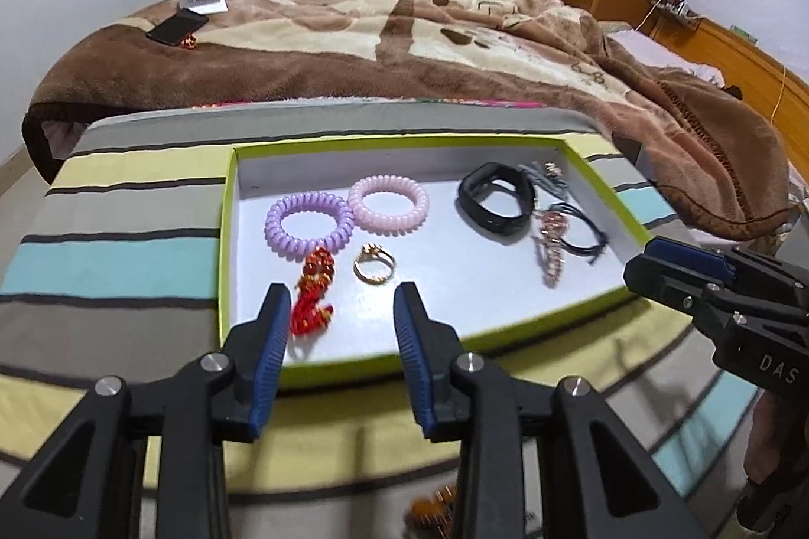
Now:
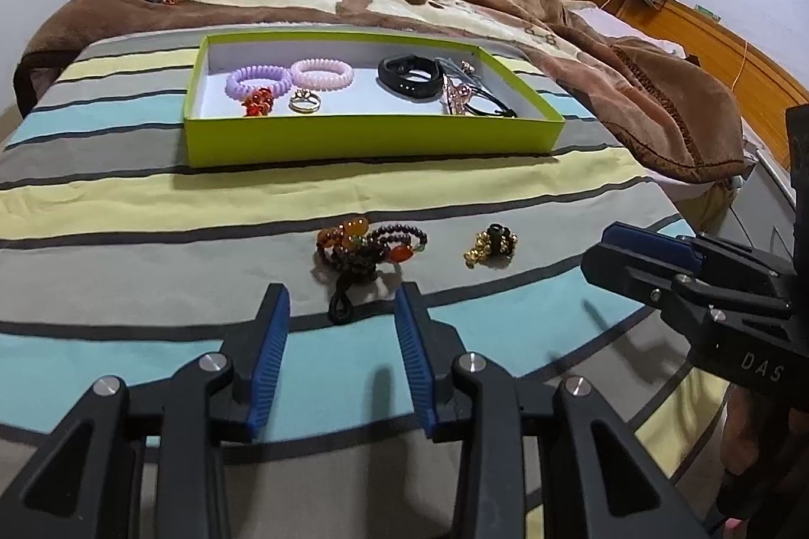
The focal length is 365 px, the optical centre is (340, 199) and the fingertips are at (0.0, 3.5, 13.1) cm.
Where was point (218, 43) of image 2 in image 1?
[250, 157]
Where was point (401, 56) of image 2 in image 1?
[483, 169]
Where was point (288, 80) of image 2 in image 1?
[349, 222]
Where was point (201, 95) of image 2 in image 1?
[235, 241]
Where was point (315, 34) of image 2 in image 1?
[375, 141]
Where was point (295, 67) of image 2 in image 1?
[355, 191]
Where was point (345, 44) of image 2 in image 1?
[413, 152]
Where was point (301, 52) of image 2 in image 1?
[359, 167]
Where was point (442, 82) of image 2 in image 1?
[532, 208]
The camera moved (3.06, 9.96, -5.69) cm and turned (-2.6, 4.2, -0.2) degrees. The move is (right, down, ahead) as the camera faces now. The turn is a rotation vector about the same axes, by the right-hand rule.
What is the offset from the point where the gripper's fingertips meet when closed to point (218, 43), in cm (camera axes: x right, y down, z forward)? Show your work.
Match in image 1: (250, 157)
Lens distortion: too large to triangulate
Depth ≈ 29.0 cm
Right of the camera ≈ -10.9 cm
Down from the camera ≈ -14.0 cm
From the fingertips = (right, down, depth) - fingertips = (-10.9, -14.0, 29.0) - (0.0, 3.5, 13.1) = (-10.9, -17.5, 15.9) cm
Between the fingers? no
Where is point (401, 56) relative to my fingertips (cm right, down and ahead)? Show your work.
Match in image 1: (483, 169)
Lens distortion: too large to triangulate
Depth ≈ 32.3 cm
Right of the camera ≈ 5.8 cm
Down from the camera ≈ -13.6 cm
From the fingertips = (right, down, depth) - fingertips = (5.8, -13.6, 32.3) - (0.0, 3.5, 13.1) = (5.8, -17.1, 19.2) cm
Between the fingers? no
